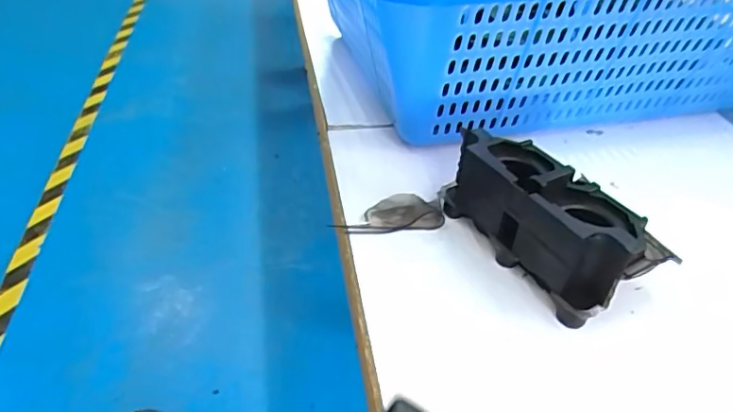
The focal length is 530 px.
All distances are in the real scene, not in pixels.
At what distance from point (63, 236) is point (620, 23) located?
1389 millimetres

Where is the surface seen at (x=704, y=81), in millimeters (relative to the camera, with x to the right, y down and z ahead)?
(234, -86, 368)

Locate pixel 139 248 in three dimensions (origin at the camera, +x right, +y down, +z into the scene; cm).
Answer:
(-56.8, 10.8, 132.7)

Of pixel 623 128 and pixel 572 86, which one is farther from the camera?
pixel 623 128

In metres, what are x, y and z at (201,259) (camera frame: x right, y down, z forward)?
(-0.416, 0.135, 1.337)

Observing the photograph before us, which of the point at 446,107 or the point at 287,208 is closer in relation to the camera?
the point at 446,107

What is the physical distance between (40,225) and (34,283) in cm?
20.6

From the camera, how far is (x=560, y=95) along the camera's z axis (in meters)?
0.340

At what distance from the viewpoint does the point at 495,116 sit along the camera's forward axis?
340 millimetres

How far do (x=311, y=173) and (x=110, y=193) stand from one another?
0.570m

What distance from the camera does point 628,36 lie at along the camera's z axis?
31.4 centimetres

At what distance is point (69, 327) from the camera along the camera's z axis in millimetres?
1162

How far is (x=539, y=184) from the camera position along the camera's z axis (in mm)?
248

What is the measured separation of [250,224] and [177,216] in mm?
202

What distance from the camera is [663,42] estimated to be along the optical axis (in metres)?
0.327

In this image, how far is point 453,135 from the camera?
343mm

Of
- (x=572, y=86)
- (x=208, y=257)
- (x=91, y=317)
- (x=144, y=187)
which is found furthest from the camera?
(x=144, y=187)

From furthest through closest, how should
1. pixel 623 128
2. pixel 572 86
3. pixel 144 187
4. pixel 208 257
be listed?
pixel 144 187, pixel 208 257, pixel 623 128, pixel 572 86

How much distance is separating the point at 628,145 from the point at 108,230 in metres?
1.308

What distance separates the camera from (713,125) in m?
0.390

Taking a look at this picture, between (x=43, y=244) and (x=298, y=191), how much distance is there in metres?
0.686

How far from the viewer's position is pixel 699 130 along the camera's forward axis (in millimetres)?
389
